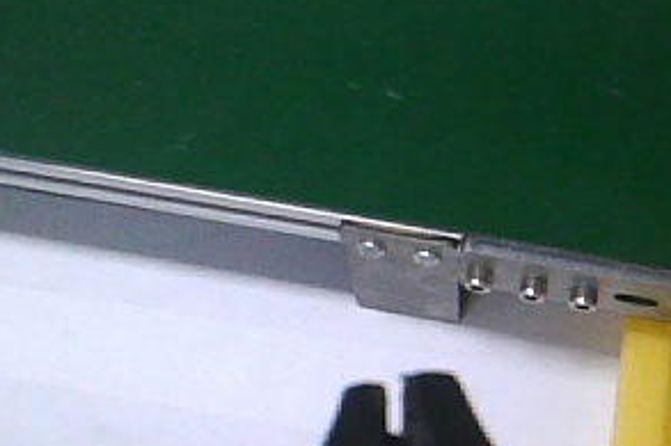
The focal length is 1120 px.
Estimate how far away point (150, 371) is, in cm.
36.3
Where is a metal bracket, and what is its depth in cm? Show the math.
Location: (401, 268)
Opposite edges: (349, 265), (458, 277)
Size in the image = √((458 - 349)² + (277 - 265)²) = 110 px
Real size ≈ 3.3 cm
Depth = focal length × real size / size in the image = 1120 × 3.3 / 110 = 33.6 cm
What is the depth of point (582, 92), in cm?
31.7
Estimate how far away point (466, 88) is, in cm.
31.9
